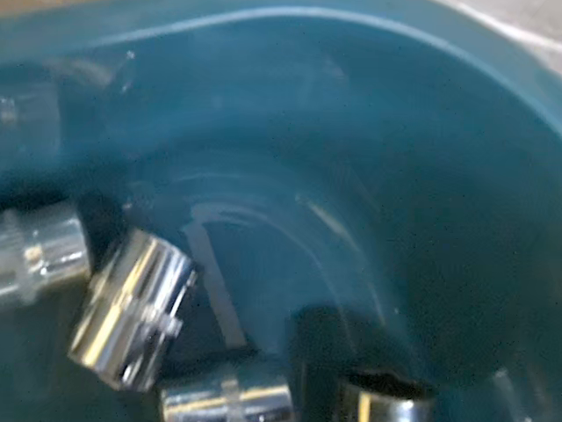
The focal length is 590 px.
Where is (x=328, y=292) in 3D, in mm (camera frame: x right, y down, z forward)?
(9, 16, 133)

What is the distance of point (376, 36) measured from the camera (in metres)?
0.073

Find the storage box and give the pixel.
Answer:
(497,154)

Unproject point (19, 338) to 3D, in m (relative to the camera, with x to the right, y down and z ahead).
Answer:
(-0.054, 0.025, 0.114)

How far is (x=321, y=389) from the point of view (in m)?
0.131

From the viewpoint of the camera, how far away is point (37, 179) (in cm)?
10.1

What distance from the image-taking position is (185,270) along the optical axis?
112 mm

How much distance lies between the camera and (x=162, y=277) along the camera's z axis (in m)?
0.109

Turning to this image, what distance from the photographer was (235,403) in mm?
115

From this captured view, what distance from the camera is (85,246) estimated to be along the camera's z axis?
10.8 cm

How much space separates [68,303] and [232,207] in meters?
0.039

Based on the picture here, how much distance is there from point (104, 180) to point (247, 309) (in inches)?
1.57

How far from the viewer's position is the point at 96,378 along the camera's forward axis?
0.118 metres
